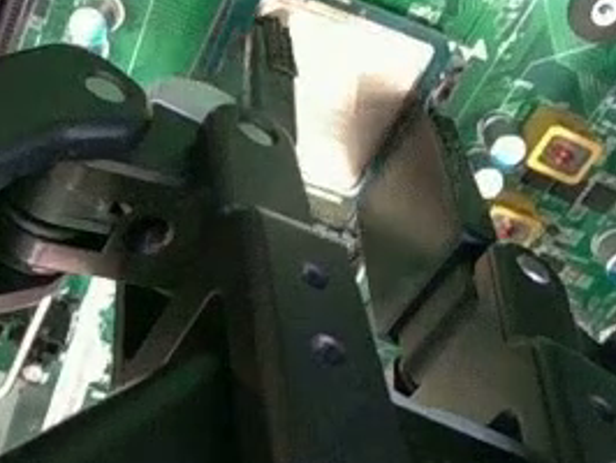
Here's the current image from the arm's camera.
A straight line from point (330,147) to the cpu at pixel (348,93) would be 1.1 centimeters long.
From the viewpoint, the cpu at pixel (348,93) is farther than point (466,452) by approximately 6.3 centimeters.
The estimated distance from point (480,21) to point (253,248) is 8.2 centimeters.
